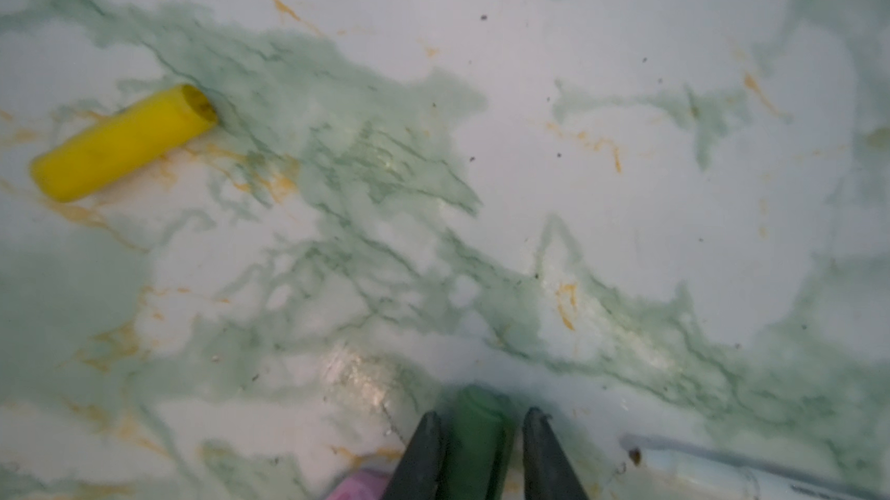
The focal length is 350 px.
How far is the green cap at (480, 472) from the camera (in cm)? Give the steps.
Actual size ≈ 1.6 cm
Edge pixels: (444, 466), (505, 476)
Size in pixels = √((505 - 444)² + (476 - 466)²) = 62 px
Distance = focal length × actual size / size in pixels = 350 × 1.6 / 62 = 9.0 cm
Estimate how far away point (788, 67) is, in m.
0.09
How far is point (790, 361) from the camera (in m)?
0.10
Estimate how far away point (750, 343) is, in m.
0.10
